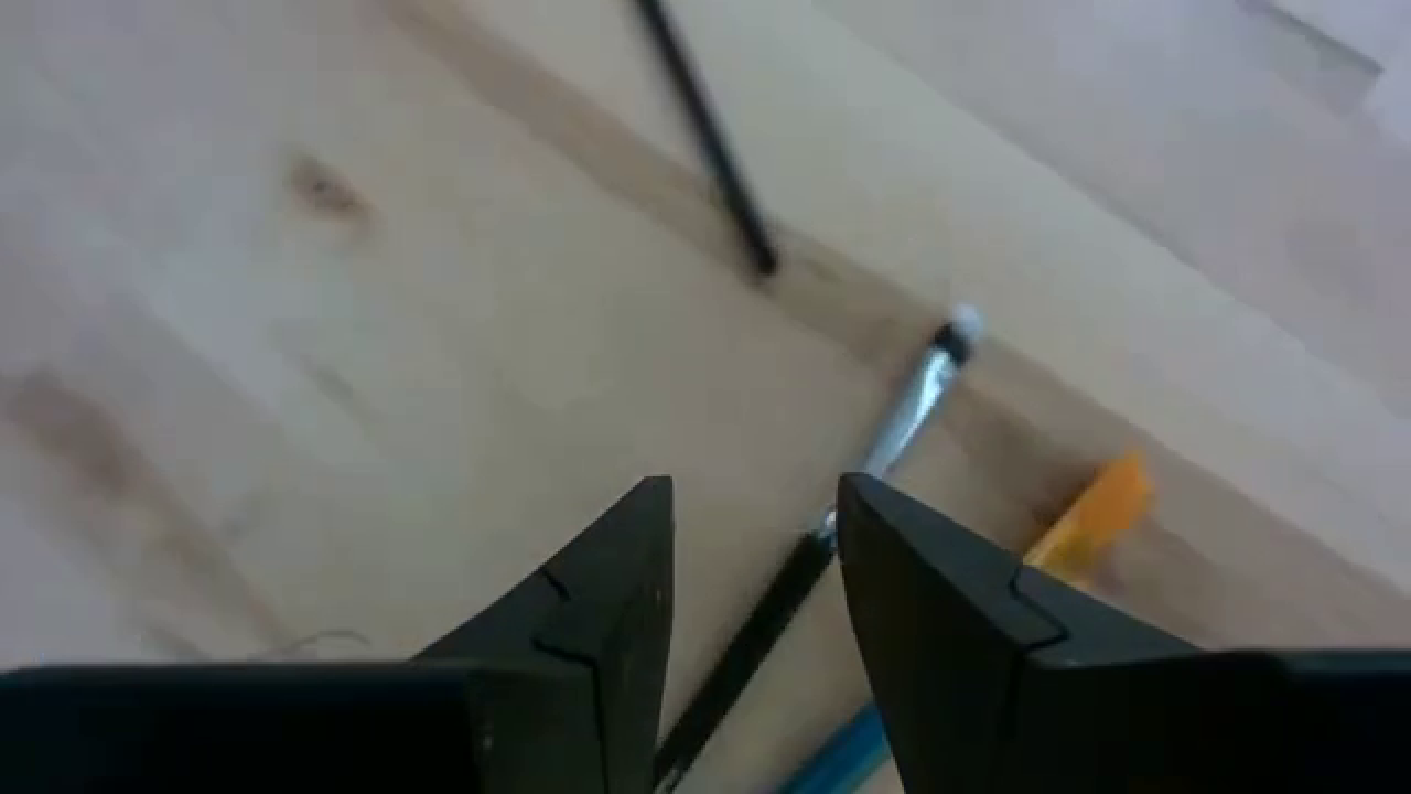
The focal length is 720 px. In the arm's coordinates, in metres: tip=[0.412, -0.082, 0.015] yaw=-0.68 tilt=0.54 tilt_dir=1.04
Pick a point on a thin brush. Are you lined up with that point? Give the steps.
Thin brush: pixel (799, 576)
Going straight down, the gripper lands at: (772, 520)
Gap right in the picture: about 0.005 m
Gap up in the picture: about -0.010 m
Picture right, in the arm's axes = (cos(yaw), sin(yaw)) = (cos(-0.68), sin(-0.68)) = (0.778, -0.629)
Picture up, in the arm's axes = (-sin(yaw), cos(yaw)) = (0.629, 0.778)
Move = gap right * picture right + gap up * picture up = 0.005 * (0.778, -0.629) + (-0.010) * (0.629, 0.778) = (-0.002, -0.011) m
Goal = tip + move = (0.412, -0.082) + (-0.002, -0.011) = (0.410, -0.093) m
Length of the move = sqrt((-0.002)^2 + (-0.011)^2) = 0.011 m
Lined up (within 0.02 m)? 0.011 < 0.02, so yes
